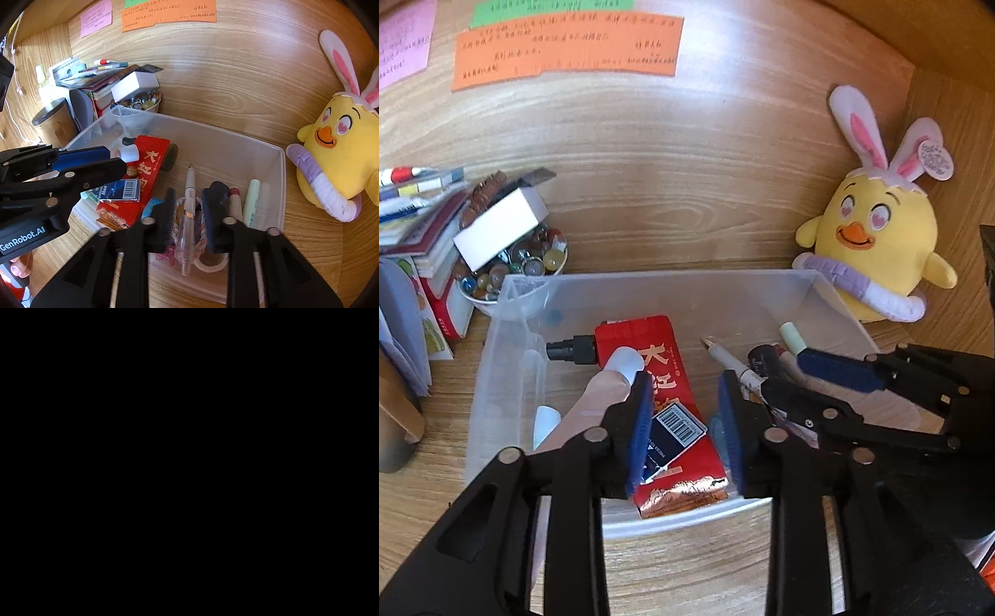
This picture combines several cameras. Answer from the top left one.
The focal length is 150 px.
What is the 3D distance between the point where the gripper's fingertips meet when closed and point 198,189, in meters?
0.068

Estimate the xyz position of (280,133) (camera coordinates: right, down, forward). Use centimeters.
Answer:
(18.9, -4.8, 24.8)

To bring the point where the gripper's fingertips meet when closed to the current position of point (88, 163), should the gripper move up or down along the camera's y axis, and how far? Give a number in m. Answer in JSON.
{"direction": "up", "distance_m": 0.032}

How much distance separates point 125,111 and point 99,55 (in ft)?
0.814

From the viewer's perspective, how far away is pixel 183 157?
223 mm

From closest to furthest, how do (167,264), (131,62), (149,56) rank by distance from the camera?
(167,264), (149,56), (131,62)

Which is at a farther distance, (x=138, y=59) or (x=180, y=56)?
(x=138, y=59)

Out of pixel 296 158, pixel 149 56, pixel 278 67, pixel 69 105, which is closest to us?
pixel 296 158

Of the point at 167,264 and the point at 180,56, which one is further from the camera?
the point at 180,56

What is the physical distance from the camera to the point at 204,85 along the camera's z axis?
0.829 feet

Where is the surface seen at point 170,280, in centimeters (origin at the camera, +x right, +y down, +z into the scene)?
(-1.7, 13.2, 11.5)

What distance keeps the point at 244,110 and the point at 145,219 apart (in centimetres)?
25.5

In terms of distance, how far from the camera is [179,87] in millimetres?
274

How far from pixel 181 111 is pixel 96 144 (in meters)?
0.190

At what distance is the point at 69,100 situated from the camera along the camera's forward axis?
189 mm

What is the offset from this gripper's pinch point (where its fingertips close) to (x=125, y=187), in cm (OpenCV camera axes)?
(-6.9, -0.2, 2.1)

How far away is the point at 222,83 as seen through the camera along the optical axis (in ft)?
0.771

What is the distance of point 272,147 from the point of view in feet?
0.483

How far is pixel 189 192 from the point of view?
15.5 centimetres

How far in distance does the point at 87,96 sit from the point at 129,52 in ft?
0.440

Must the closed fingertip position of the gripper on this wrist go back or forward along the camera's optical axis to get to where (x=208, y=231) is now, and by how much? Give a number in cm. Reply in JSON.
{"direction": "back", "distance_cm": 5.7}

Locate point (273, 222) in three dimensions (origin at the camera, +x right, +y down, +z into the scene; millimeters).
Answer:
(73, 55, 97)

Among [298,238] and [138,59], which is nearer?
[298,238]

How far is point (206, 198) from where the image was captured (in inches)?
3.94

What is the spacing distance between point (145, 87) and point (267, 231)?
27.5 centimetres

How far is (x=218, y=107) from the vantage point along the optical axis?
27.3 centimetres

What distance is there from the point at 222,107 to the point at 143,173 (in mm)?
195
